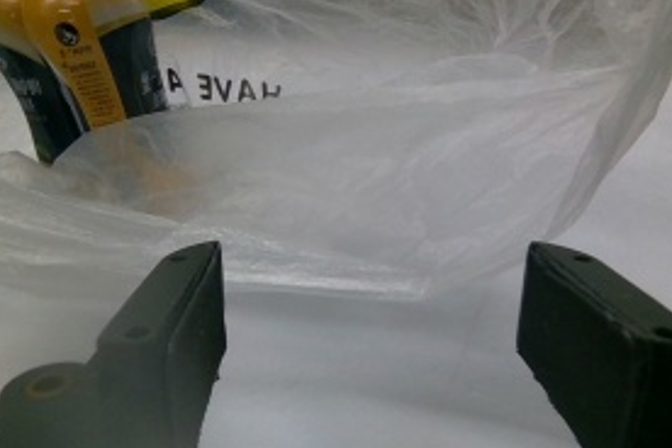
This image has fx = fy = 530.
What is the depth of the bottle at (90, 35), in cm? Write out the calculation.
Actual size ≈ 5.4 cm
Opposite edges: (39, 50), (149, 20)
Apparent size = √((149 - 39)² + (50 - 20)²) = 114 px
Depth = focal length × actual size / apparent size = 530 × 5.4 / 114 = 25.1 cm
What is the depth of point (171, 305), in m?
0.079
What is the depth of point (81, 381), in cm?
6.8
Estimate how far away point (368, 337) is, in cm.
22.9
